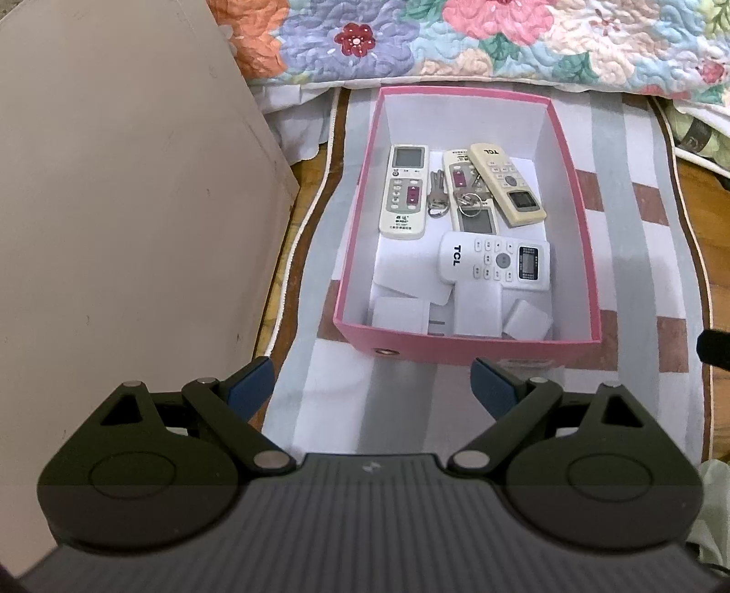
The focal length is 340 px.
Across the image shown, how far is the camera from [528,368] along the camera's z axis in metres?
0.301

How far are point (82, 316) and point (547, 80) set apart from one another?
1.729 feet

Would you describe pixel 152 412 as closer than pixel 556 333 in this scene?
Yes

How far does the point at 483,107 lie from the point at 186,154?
31.6cm

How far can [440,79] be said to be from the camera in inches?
14.58

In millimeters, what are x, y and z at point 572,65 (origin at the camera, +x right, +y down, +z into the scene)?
(255, -271, 300)

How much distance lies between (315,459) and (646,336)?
409 mm

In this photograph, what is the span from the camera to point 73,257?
154mm

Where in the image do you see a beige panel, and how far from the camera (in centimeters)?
(122,192), 18.5 centimeters

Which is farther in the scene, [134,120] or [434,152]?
[434,152]

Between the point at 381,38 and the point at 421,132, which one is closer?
the point at 381,38

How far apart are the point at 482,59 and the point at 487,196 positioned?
178mm

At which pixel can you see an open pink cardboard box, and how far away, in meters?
(465, 340), 0.247 meters

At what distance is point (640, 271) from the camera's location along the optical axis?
0.328 meters

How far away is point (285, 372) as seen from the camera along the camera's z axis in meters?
0.360

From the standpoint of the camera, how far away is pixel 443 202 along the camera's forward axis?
0.401 meters

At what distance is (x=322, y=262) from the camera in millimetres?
401

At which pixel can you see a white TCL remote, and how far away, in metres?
(495, 260), 0.341 metres

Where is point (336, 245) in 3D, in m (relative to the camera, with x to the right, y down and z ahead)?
(-0.033, -0.050, 0.405)

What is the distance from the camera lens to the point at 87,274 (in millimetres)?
166
